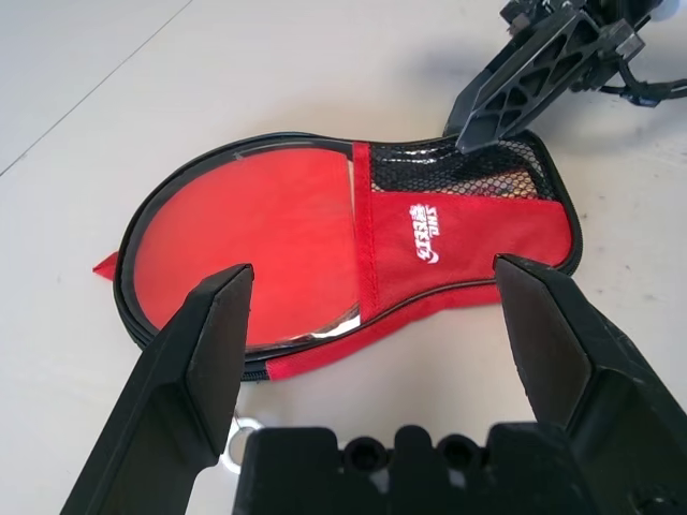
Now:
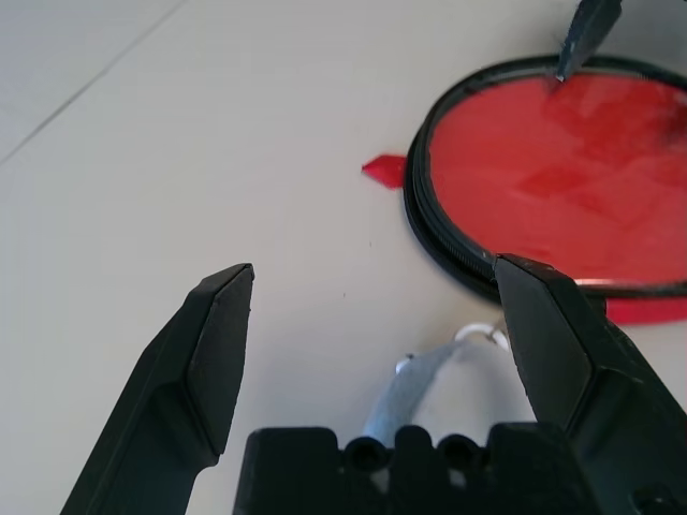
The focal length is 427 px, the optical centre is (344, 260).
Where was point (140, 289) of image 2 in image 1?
[42, 397]
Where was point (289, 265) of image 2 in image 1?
hidden
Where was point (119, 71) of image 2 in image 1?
[33, 165]
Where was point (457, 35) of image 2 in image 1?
[353, 121]
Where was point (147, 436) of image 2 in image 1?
on the gripper
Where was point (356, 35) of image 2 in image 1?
[262, 124]
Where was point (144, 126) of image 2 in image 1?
[55, 222]
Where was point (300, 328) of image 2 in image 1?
hidden
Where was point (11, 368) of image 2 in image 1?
out of view
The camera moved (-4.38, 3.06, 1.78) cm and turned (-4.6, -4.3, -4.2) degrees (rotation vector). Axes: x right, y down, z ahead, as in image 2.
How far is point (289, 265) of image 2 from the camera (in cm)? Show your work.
Match in image 1: hidden, so can't triangulate
Depth ≈ 24.4 cm
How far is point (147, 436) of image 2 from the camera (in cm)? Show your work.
Match in image 1: it moves with the camera, so can't triangulate
Depth ≈ 7.2 cm
